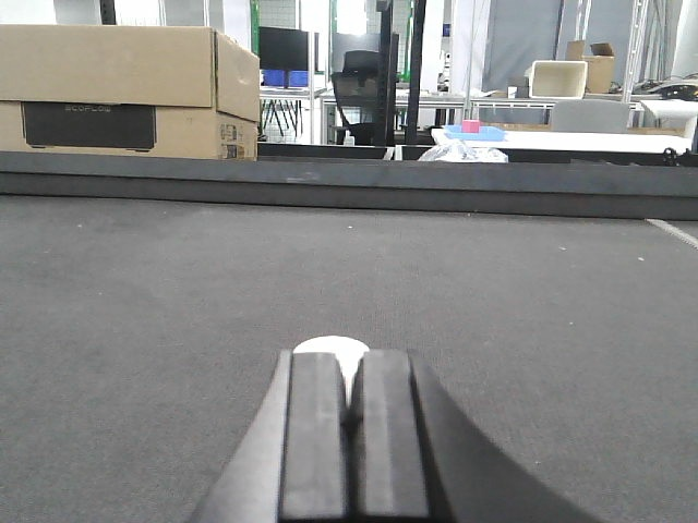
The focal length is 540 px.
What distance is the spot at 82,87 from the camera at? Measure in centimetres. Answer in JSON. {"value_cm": 92.5}
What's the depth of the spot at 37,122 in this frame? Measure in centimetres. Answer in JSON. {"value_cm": 95.1}
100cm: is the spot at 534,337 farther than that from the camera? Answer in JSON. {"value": false}
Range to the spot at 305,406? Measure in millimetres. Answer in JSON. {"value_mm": 93}
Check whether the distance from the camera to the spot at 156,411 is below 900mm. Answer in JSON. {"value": true}
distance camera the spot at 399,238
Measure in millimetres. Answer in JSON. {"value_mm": 774}
